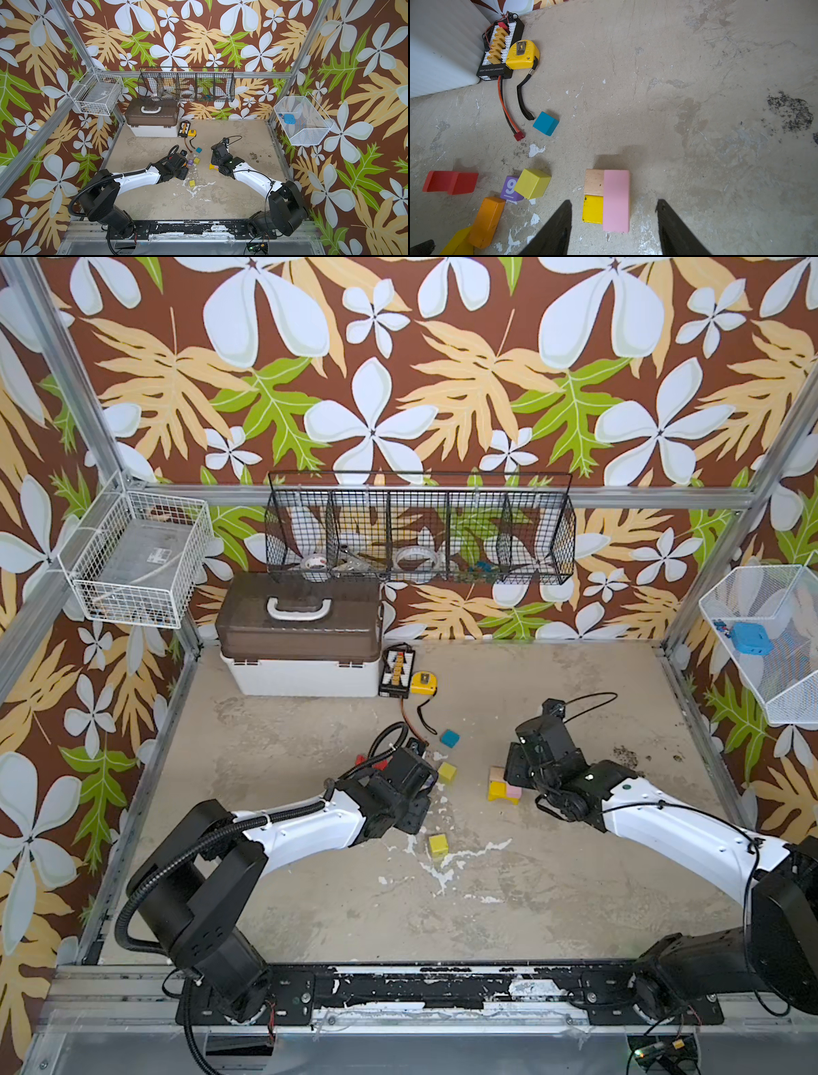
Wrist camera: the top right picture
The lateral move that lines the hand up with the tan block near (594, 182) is 2.2 cm left.
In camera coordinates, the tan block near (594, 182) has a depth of 18.5 cm.
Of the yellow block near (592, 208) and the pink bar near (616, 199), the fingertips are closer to the pink bar.
